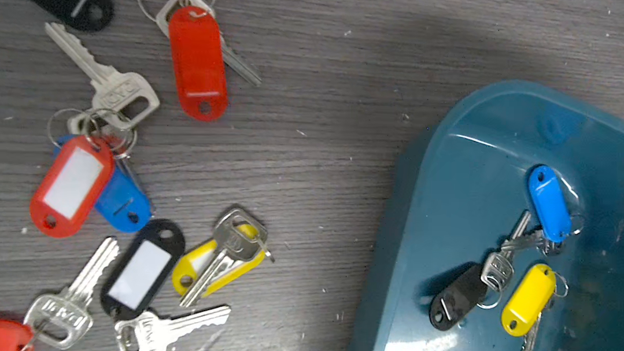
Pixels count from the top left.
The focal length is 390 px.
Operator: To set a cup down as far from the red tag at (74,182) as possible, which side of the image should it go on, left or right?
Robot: right
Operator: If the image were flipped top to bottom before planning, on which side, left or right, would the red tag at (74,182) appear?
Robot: left
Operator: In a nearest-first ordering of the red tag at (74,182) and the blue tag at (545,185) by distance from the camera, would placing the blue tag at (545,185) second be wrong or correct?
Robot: correct
